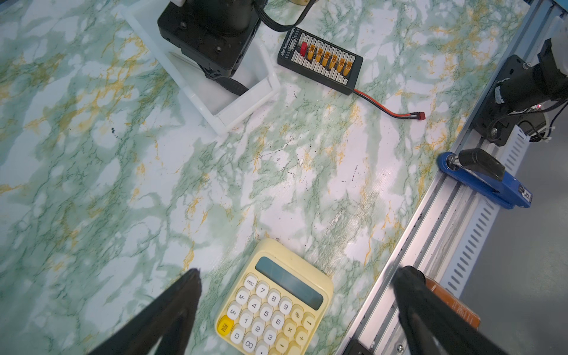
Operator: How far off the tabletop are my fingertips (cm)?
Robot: ~21.8 centimetres
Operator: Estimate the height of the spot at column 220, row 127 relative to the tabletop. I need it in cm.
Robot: ~3.8 centimetres
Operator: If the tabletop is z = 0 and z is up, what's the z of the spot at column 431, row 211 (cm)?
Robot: ~0.0 centimetres
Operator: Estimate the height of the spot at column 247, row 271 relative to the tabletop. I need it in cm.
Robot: ~1.9 centimetres
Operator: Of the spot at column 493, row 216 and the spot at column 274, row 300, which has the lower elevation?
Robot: the spot at column 493, row 216
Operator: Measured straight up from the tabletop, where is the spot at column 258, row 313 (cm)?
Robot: ~1.9 centimetres
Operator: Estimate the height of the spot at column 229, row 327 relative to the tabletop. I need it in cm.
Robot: ~2.5 centimetres
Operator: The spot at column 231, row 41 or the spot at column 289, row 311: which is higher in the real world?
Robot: the spot at column 231, row 41
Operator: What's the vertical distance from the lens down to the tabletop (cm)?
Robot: ~32.0 centimetres
